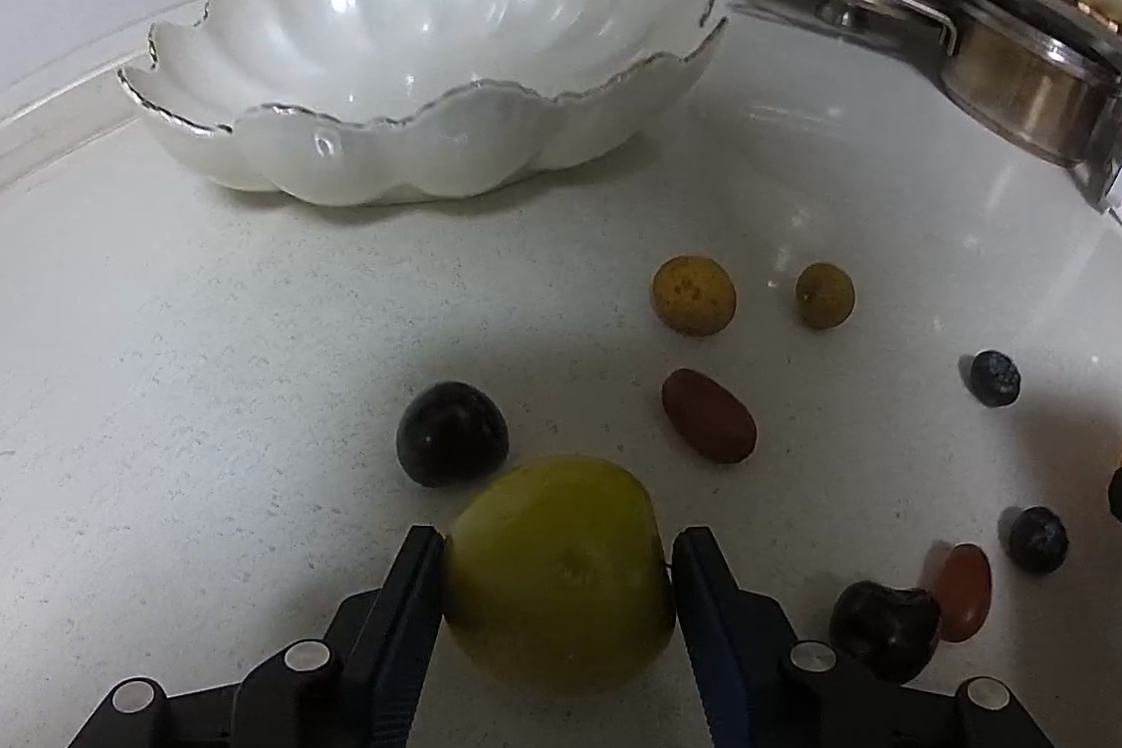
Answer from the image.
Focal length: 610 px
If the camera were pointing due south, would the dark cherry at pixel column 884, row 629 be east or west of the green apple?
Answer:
west
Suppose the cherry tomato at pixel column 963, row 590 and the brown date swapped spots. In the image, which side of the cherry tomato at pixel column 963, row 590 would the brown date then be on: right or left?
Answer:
right
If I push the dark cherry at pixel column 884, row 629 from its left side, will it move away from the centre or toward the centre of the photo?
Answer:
away from the centre
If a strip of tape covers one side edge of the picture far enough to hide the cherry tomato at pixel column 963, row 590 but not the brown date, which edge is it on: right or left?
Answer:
right
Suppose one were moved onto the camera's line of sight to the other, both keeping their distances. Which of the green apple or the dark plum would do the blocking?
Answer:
the green apple
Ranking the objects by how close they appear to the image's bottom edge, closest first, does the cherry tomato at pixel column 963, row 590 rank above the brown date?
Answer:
yes
